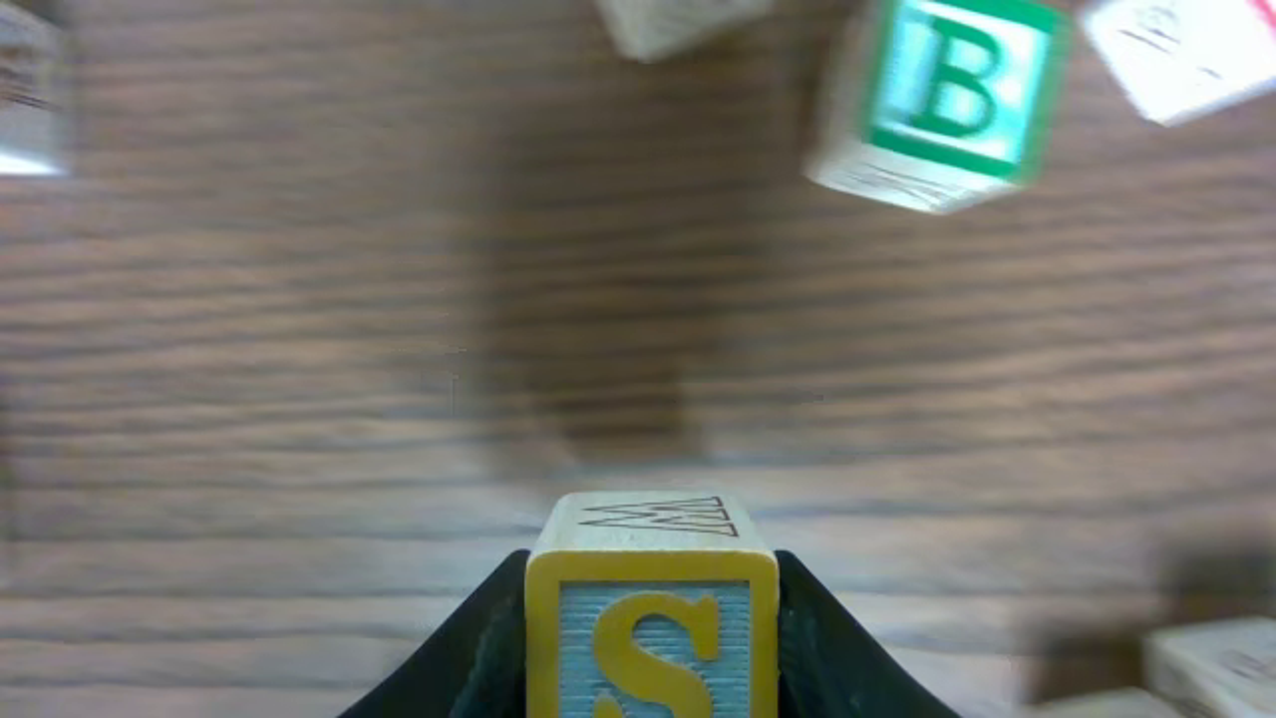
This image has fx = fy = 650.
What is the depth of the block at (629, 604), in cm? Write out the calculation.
True span ≈ 2.9 cm
Edge pixels: (527, 604), (776, 604)
Span in the image = 776 − 527 = 249 px
Distance = focal length × true span / span in the image = 650 × 2.9 / 249 = 7.6 cm
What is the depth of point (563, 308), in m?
0.138
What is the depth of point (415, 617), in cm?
14.0
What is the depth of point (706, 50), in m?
0.135
